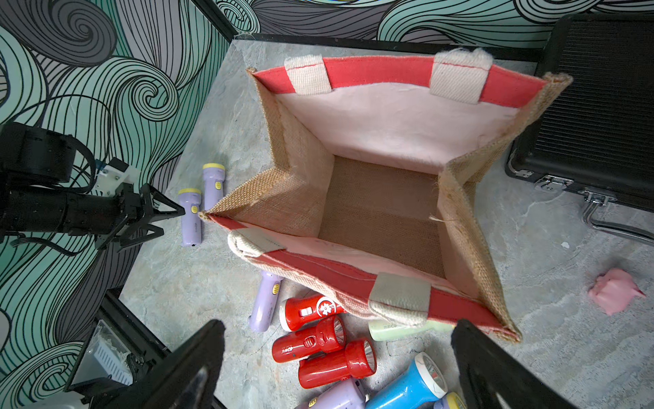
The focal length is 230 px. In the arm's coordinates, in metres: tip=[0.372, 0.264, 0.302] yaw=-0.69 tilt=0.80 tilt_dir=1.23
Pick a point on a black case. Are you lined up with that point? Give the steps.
Black case: pixel (584, 151)
Going straight down, the gripper lands at: (365, 310)
Error right in the picture ≈ 0.233 m
Error up in the picture ≈ 0.155 m
Picture right, in the arm's axes = (cos(yaw), sin(yaw)) = (cos(-0.69), sin(-0.69)) = (0.771, -0.637)
Picture up, in the arm's axes = (-sin(yaw), cos(yaw)) = (0.637, 0.771)
Move = error right * picture right + error up * picture up = 0.233 * (0.771, -0.637) + 0.155 * (0.637, 0.771) = (0.278, -0.029) m
Goal = tip + move = (0.372, 0.264) + (0.278, -0.029) = (0.650, 0.235) m
Distance to move = sqrt(0.278^2 + (-0.029)^2) = 0.280 m
Lined up (within 0.02 m)? 0.280 >= 0.02, so no
